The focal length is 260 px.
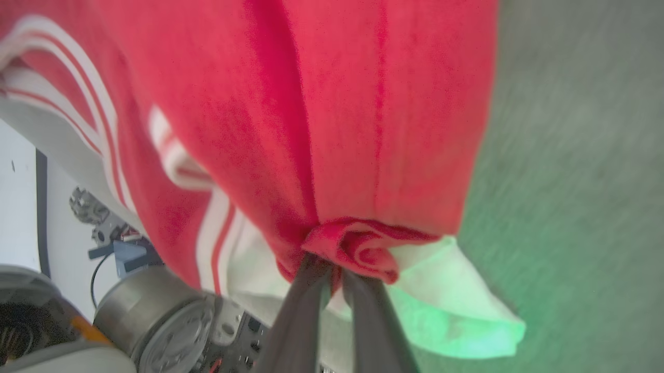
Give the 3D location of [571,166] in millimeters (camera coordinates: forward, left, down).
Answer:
(90, -87, -7)

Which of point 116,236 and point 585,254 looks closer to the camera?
point 585,254

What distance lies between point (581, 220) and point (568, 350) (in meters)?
0.058

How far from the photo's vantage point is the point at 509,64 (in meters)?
0.087

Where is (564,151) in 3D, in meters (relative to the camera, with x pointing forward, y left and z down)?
(0.090, -0.084, -0.012)

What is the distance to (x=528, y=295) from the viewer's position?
10.4 cm

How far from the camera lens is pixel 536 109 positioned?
0.089 metres

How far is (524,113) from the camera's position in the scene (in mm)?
90

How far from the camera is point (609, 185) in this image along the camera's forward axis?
8.8 centimetres

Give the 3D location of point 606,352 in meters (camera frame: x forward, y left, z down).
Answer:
(0.098, -0.114, 0.069)

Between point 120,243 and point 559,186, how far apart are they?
2.430ft

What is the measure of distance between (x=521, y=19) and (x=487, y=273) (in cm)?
9.6

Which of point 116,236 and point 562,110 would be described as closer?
point 562,110

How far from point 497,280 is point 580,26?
0.318 ft

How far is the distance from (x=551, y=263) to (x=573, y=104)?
6.1 centimetres

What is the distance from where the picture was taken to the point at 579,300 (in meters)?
0.098

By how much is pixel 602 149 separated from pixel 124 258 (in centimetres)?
68.7

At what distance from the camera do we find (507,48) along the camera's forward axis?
0.086m

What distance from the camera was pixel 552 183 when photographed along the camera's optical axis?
0.093 m

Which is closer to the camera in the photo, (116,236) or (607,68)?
(607,68)

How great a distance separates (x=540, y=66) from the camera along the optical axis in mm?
85
